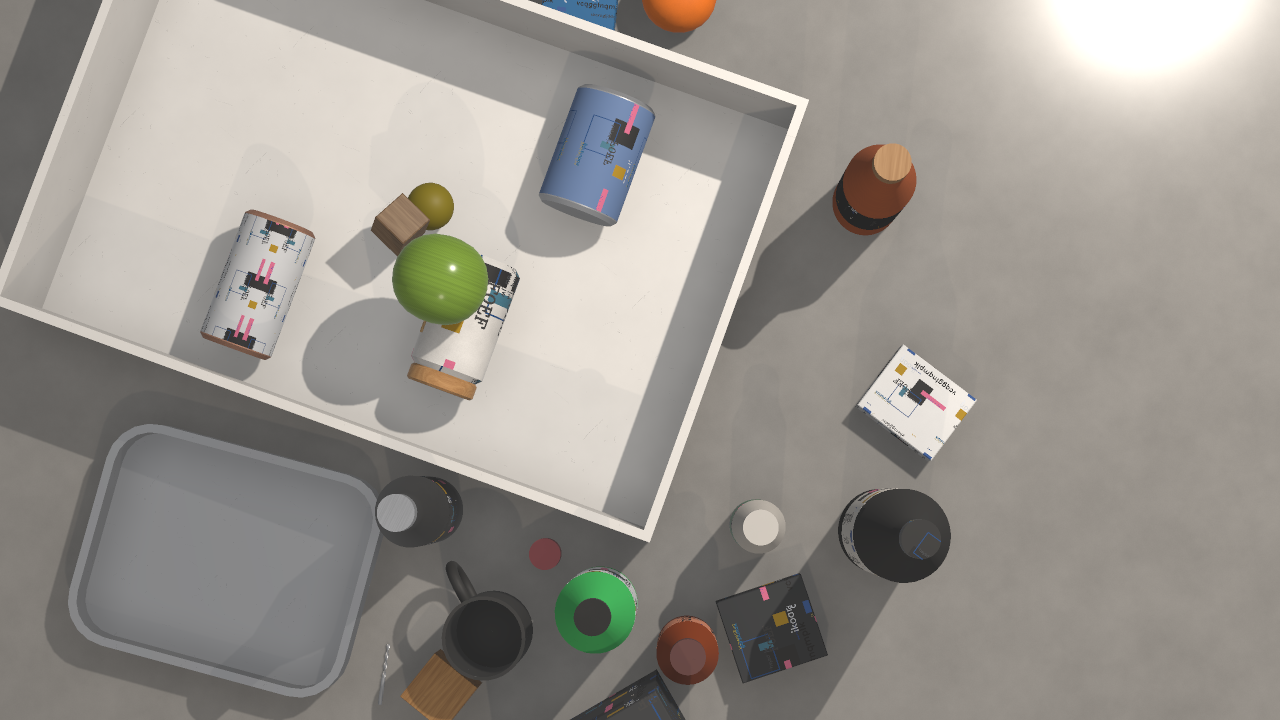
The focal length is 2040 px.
How far back from the lens is the box at pixel <771, 628>? Roughly is fine. -> roughly 1.8 metres
Measure the bottle at pixel <596, 610> to the box at pixel <771, 628>, straight line. Roughly is fine. -> roughly 0.2 metres
From the camera, how far is the bottle at pixel <596, 610>? Roughly is fine. -> roughly 1.6 metres
